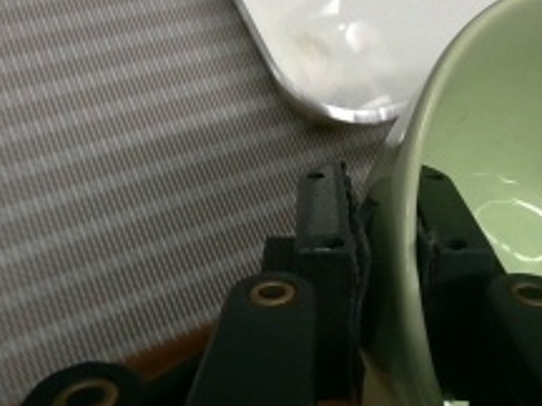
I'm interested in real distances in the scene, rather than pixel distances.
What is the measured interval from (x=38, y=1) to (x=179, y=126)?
0.222ft

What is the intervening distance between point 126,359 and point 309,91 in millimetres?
110

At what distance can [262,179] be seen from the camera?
18.7 cm

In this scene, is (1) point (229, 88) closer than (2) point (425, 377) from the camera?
No

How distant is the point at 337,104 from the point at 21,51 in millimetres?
110

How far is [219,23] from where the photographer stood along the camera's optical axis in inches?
8.13

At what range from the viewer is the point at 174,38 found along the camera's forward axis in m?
0.201

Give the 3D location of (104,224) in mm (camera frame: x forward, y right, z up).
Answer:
(172, -50, -6)

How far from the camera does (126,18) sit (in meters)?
0.200

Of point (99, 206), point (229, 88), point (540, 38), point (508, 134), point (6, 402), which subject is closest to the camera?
point (540, 38)

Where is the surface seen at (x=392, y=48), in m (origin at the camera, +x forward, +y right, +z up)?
(0.216, 0.049, 0.062)

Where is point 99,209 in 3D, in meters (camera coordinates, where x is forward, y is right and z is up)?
(0.173, -0.052, -0.002)

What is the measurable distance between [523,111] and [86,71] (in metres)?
0.141

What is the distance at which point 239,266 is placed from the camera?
174 millimetres

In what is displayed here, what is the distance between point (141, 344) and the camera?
0.529 ft

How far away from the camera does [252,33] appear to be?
0.662ft

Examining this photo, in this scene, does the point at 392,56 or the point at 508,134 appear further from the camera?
the point at 392,56

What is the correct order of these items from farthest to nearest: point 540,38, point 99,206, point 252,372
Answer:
point 99,206
point 540,38
point 252,372

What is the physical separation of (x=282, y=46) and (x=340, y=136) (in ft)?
0.134

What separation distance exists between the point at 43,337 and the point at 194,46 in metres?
0.110

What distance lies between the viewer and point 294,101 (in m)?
0.189

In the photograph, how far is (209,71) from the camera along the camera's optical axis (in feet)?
0.650

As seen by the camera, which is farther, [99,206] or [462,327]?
[99,206]
